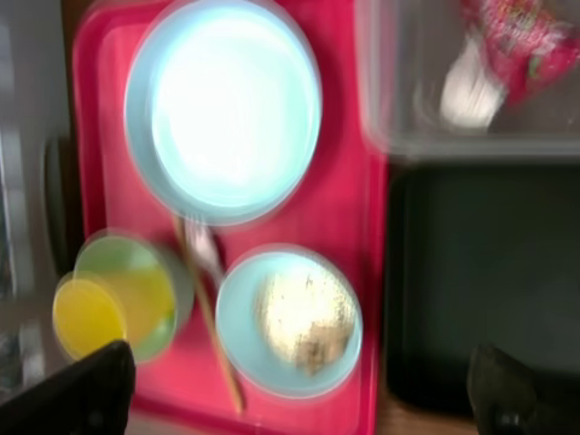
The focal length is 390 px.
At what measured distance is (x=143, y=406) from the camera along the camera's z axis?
429 mm

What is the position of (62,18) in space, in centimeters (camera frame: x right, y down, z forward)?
(-22.8, -19.9, 39.5)

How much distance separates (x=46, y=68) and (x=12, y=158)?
96mm

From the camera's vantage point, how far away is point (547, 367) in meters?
0.283

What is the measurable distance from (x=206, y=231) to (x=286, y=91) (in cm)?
14.5

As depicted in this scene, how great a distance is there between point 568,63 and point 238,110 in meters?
0.232

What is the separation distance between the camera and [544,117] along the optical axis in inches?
10.23

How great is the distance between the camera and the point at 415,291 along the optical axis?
0.309m

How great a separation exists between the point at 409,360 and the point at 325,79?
0.782 feet

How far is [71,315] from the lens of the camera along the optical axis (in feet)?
1.069

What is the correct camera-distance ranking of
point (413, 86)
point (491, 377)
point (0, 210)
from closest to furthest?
point (491, 377), point (413, 86), point (0, 210)

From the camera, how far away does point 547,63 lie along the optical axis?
219 mm

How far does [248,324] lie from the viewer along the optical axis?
0.351m

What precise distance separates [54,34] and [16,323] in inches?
11.14

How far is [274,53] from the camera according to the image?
0.995 ft

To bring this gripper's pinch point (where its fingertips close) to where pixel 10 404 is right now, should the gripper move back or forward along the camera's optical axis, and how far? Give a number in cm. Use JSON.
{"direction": "back", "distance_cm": 3.1}

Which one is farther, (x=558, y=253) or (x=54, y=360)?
(x=54, y=360)

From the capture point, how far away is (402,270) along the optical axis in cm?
30.8

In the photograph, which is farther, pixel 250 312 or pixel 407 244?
pixel 250 312

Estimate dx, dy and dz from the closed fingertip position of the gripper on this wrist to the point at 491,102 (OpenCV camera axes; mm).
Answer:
(121, -106, 141)

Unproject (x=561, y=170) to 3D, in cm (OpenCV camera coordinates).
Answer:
(18.6, -3.2, 26.1)

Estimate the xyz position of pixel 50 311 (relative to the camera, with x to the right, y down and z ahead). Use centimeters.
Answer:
(-24.3, 9.5, 40.1)

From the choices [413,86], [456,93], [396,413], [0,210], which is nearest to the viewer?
[456,93]

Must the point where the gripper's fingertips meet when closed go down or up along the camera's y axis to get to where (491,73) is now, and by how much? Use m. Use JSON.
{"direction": "up", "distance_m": 0.122}

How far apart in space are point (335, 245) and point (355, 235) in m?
0.020

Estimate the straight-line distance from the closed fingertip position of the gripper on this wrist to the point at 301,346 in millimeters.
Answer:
251

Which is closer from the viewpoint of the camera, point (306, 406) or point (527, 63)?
point (527, 63)
